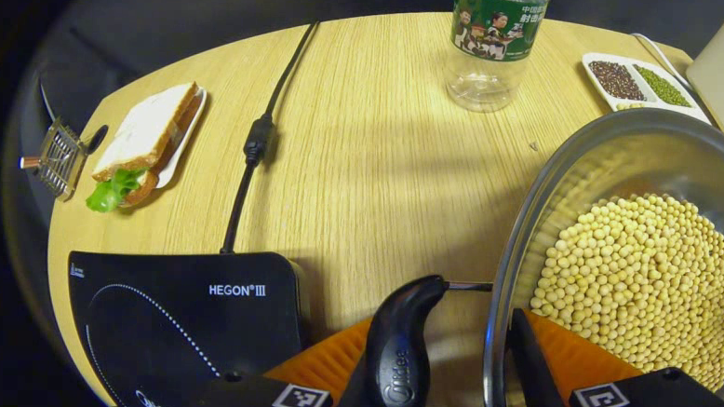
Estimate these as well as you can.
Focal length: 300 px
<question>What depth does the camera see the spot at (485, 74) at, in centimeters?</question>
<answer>17.2 centimetres</answer>
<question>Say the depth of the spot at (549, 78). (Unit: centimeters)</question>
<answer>21.3 centimetres</answer>
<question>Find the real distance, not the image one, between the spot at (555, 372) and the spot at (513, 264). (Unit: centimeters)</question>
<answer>5.1 centimetres</answer>
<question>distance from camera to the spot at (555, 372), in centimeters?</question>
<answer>7.2 centimetres</answer>
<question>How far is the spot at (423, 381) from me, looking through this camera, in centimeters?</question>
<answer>9.1 centimetres</answer>
